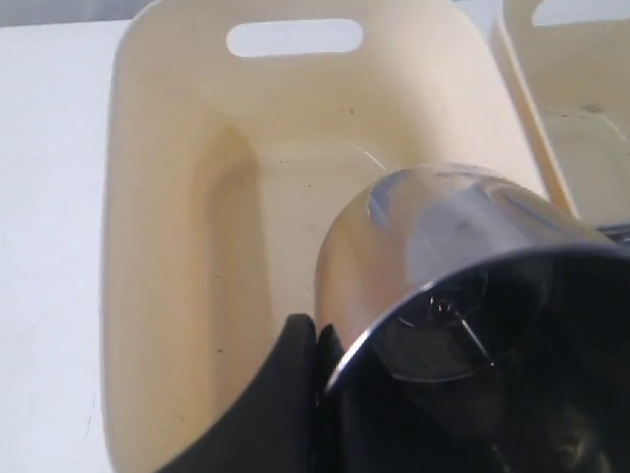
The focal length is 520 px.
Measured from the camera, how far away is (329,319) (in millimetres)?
108

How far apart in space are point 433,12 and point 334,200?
14.2 centimetres

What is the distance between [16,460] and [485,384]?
10.62 inches

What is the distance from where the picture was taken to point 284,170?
0.37m

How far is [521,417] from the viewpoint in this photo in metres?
0.15

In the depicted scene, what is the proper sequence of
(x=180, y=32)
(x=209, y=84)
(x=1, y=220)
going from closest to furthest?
(x=180, y=32), (x=209, y=84), (x=1, y=220)

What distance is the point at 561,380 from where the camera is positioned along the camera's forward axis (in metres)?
0.14

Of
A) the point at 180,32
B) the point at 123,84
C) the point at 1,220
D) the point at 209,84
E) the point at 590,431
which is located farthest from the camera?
the point at 1,220

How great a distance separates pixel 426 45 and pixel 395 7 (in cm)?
2.6

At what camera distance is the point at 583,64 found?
1.161 feet

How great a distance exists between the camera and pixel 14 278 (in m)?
0.34

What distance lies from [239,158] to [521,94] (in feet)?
0.62

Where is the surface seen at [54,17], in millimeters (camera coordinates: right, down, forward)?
(-230, -193, 457)

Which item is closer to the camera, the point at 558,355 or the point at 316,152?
the point at 558,355

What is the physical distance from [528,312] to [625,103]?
308 millimetres

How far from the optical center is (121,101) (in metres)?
0.22

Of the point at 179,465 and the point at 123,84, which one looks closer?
the point at 179,465

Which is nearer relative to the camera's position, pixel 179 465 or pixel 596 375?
pixel 179 465

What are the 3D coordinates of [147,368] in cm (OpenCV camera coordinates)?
(-6.5, 5.1, 20.8)

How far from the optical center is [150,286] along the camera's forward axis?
0.743ft

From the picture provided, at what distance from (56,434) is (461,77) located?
11.56 inches

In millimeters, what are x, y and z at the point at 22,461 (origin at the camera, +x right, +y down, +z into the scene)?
(-162, 124, 297)

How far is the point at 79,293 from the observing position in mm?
336
